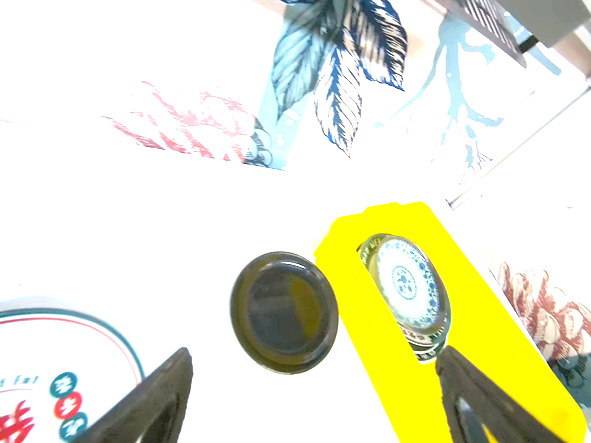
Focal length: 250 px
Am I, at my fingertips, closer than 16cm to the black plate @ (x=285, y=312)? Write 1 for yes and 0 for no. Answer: 0
